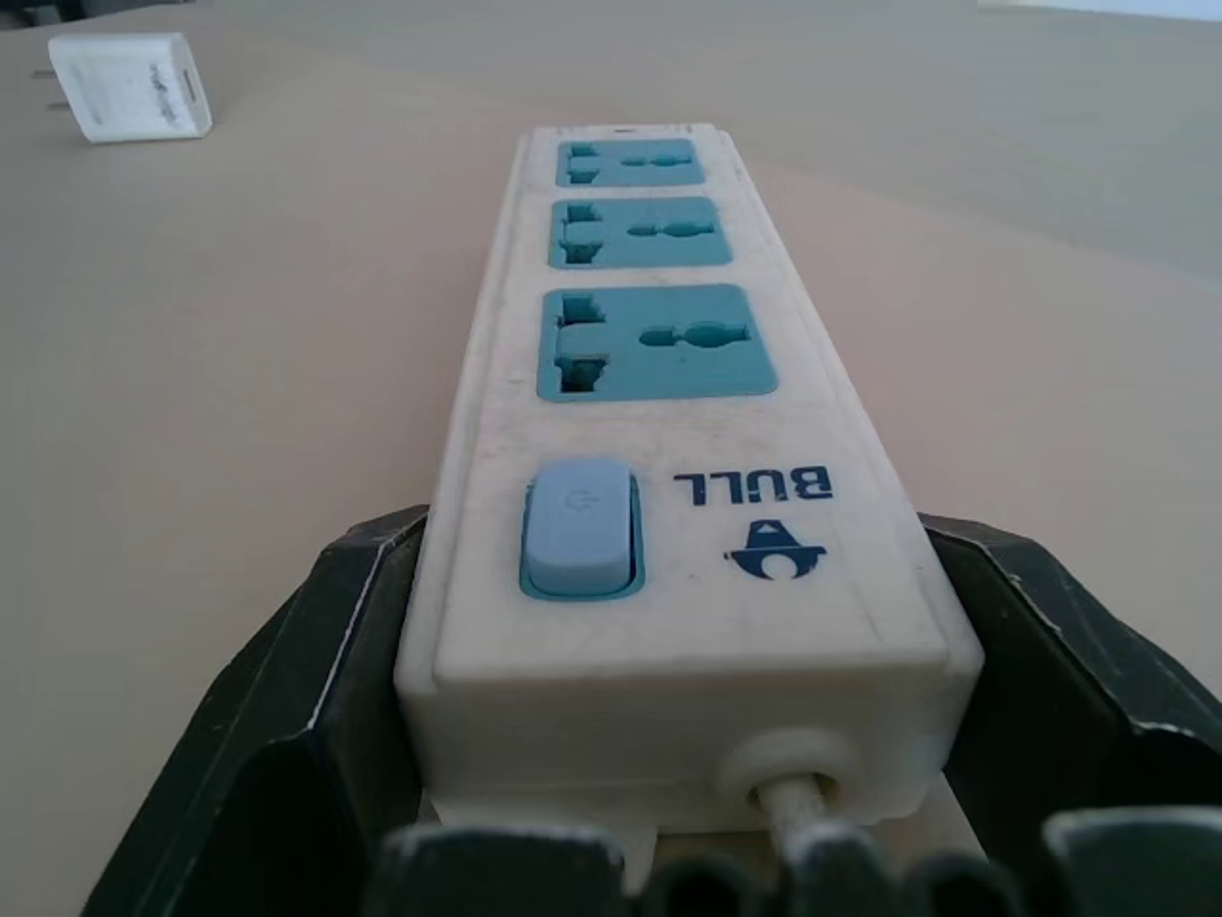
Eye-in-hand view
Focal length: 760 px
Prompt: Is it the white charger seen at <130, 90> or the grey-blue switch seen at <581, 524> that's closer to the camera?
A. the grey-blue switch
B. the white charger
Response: A

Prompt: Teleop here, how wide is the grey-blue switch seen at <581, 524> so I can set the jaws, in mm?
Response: 11 mm.

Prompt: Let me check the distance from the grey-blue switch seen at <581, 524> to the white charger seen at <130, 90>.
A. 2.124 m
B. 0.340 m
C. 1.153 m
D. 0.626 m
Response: B

